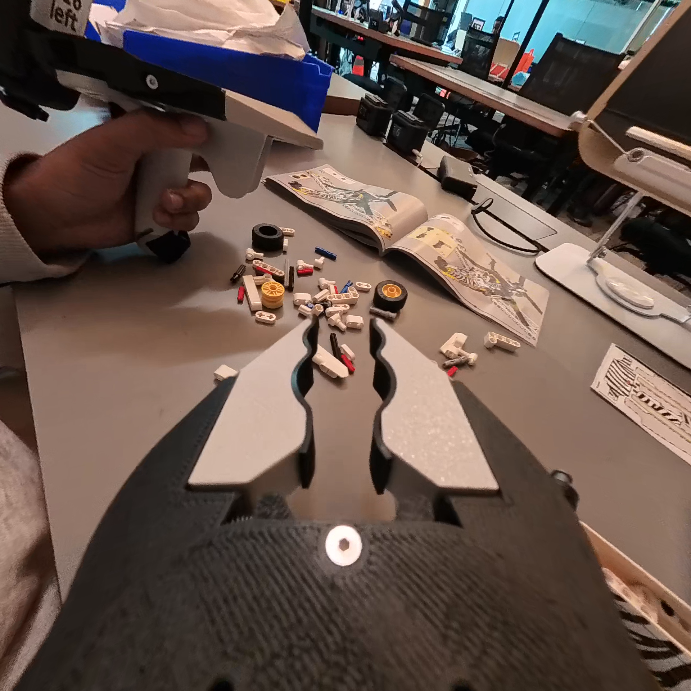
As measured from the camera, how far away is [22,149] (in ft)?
0.979

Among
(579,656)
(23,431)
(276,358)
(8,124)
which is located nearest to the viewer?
(579,656)

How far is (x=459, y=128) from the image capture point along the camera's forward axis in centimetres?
354.1

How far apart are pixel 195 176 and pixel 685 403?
57.7cm

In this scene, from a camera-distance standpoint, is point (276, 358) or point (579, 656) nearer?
point (579, 656)

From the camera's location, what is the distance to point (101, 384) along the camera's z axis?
0.169 metres

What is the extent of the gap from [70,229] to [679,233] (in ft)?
7.541

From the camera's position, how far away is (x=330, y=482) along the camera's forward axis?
6.48 inches

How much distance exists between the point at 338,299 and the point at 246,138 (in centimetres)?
12.9

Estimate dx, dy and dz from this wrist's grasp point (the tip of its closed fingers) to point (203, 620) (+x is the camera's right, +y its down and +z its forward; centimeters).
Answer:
(-2.0, 5.4, -11.1)

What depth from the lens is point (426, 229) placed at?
34.3 cm

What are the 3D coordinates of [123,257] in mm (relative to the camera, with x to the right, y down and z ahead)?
(-181, -72, 237)

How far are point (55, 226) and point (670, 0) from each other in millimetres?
6590

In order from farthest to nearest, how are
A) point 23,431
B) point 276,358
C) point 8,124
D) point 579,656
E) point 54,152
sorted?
point 8,124 → point 54,152 → point 23,431 → point 276,358 → point 579,656

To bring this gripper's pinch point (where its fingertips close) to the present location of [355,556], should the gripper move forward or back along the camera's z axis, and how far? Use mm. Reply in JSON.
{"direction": "back", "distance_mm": 102}

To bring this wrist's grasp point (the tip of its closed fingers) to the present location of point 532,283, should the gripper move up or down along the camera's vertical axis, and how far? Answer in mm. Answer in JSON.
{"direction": "up", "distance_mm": 64}

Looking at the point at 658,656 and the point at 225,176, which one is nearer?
the point at 658,656

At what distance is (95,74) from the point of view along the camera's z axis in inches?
6.20

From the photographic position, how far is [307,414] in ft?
0.267

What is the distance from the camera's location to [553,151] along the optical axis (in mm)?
1545

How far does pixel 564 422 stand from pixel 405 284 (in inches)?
7.26

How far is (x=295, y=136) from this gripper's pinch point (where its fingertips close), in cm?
13.4

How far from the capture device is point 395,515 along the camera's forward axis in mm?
163

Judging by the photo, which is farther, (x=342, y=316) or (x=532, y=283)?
(x=532, y=283)

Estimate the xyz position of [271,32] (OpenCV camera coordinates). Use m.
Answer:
(-0.094, -0.400, 0.371)

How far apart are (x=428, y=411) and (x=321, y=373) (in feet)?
0.443

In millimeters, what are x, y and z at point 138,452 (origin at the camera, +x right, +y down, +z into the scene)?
(-109, 56, 152)
